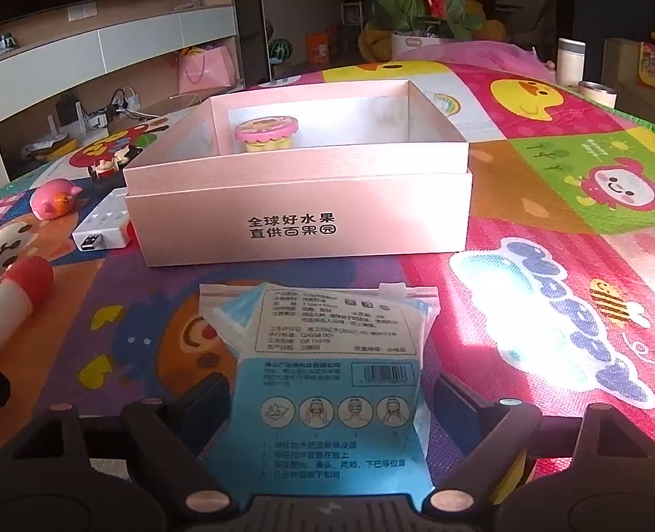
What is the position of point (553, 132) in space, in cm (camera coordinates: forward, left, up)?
(44.9, -28.3, 17.1)

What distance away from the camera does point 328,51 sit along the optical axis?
4052mm

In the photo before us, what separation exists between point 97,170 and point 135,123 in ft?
5.186

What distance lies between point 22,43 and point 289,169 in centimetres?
158.4

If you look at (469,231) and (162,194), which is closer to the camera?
(162,194)

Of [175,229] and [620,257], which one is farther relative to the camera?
[620,257]

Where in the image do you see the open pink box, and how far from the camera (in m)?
(301, 219), 0.227 m

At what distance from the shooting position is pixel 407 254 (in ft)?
0.783

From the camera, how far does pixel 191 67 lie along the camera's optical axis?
6.770 ft

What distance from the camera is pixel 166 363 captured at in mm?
184

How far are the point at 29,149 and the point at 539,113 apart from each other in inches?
62.93

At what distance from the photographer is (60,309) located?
223 millimetres

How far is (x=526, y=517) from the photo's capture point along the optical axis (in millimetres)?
48

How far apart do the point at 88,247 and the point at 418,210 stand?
0.236 m

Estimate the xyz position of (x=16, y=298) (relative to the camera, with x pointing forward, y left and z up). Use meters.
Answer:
(0.201, 0.190, -0.018)

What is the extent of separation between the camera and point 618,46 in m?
1.404

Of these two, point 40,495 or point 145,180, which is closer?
point 40,495

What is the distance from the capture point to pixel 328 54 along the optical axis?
404.9 cm

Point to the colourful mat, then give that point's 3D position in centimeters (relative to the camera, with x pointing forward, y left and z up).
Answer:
(573, 262), at (25.8, -17.5, 0.4)
